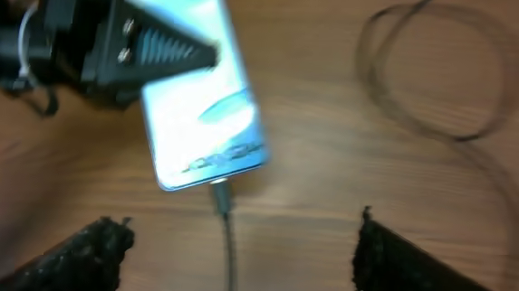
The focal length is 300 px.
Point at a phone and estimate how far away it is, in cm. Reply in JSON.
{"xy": [201, 109], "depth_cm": 20.4}
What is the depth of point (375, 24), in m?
0.399
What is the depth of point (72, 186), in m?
0.384
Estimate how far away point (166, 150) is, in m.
0.198
